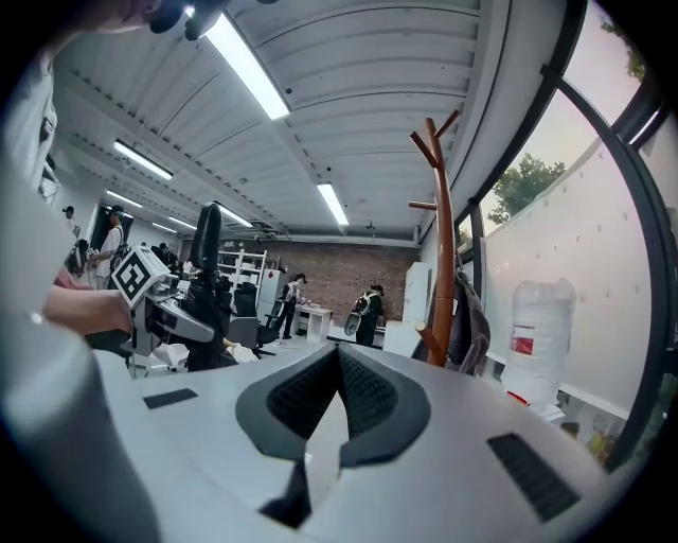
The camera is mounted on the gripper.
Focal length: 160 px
### The spot at (x=460, y=363) — depth? [m]
0.24 metres

### Farther one, the spot at (x=263, y=241) or the spot at (x=255, y=127)?
the spot at (x=263, y=241)

### Depth ordering question: the spot at (x=281, y=196) in front of the spot at (x=317, y=338) relative to the camera? Yes or no?
yes

